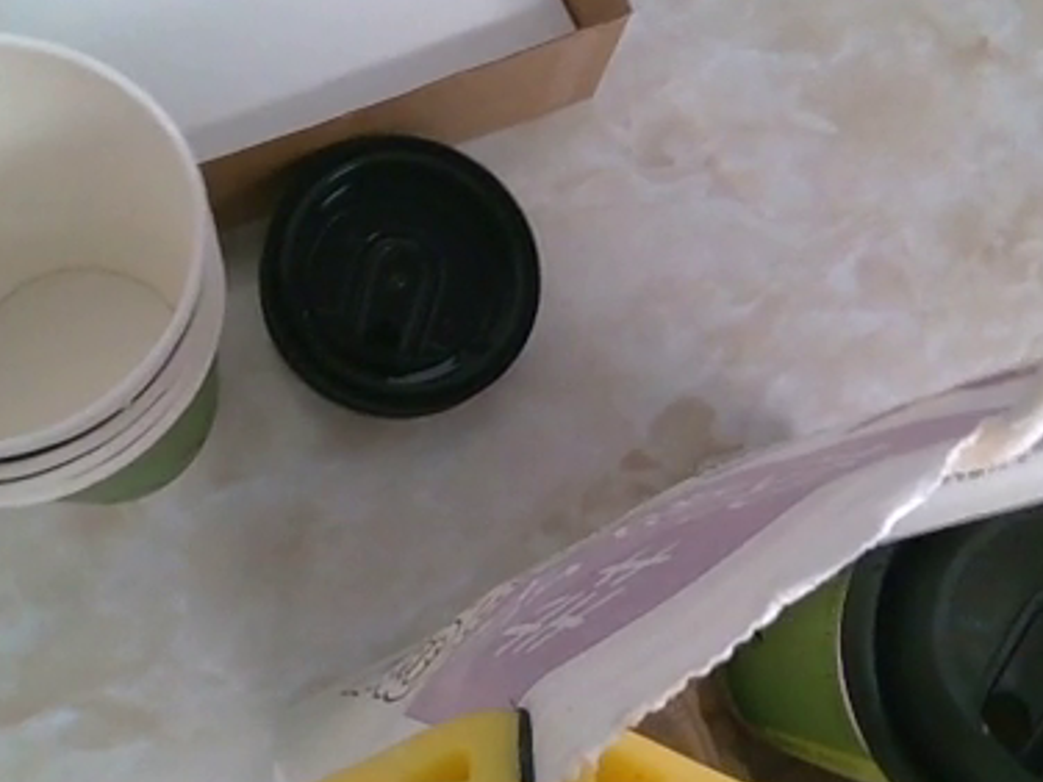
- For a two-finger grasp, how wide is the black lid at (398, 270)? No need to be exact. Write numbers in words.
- Nine centimetres
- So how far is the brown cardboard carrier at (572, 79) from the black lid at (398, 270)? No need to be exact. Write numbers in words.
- Ten centimetres
